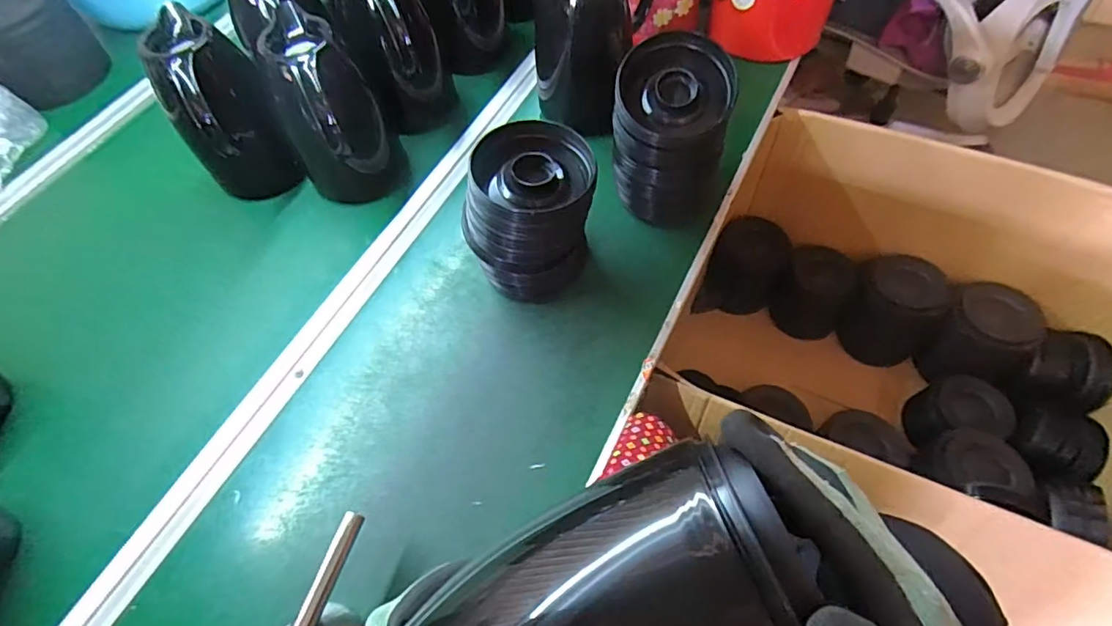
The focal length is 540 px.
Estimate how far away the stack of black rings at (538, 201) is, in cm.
58.2
